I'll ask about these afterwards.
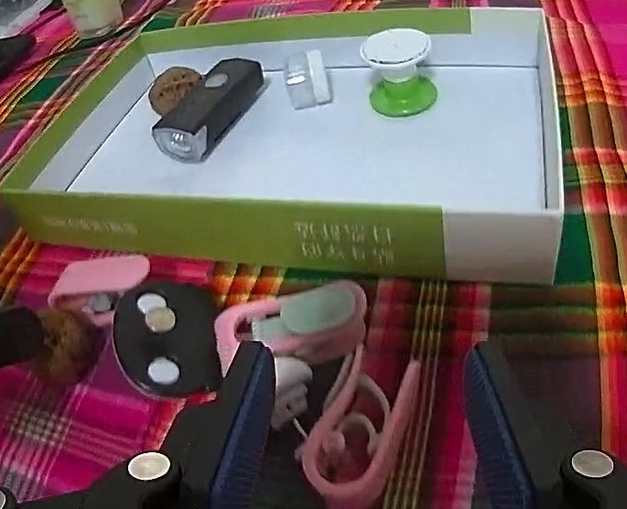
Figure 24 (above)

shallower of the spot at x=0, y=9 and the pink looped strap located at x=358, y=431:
the pink looped strap located at x=358, y=431
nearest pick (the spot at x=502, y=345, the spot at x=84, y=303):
the spot at x=502, y=345
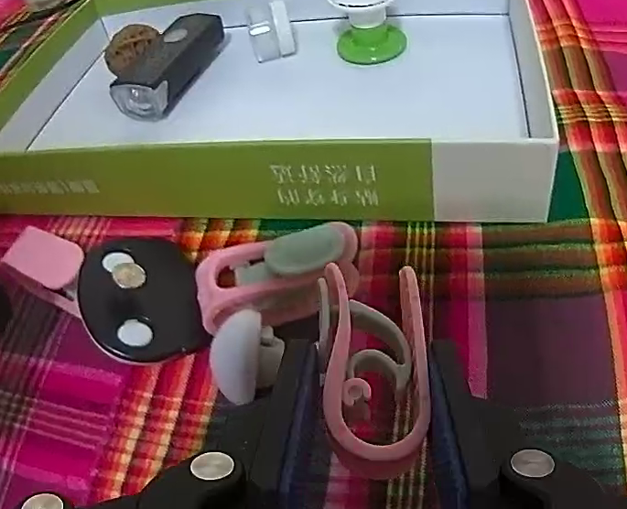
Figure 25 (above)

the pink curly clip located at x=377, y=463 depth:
10.7 cm
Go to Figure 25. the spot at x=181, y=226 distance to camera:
20.2 cm
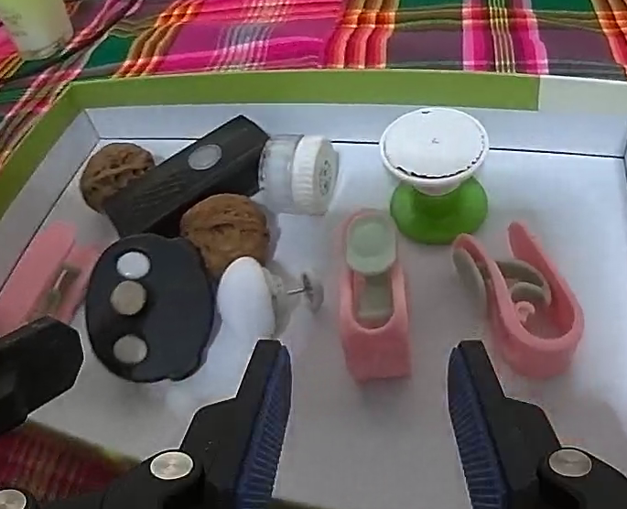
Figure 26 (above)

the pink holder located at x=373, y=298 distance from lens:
15.2 cm
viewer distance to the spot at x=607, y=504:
6.6 cm
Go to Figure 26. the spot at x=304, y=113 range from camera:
21.3 cm
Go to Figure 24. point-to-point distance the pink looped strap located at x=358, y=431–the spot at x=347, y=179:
12.0 cm
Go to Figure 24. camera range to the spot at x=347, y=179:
24.0 cm
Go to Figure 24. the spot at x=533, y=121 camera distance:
23.8 cm
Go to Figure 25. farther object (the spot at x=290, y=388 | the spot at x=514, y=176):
the spot at x=514, y=176
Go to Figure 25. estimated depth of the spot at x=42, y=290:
17.8 cm
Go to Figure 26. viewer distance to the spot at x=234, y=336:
17.5 cm
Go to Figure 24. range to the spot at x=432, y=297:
18.9 cm
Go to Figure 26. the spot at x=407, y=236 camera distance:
18.5 cm
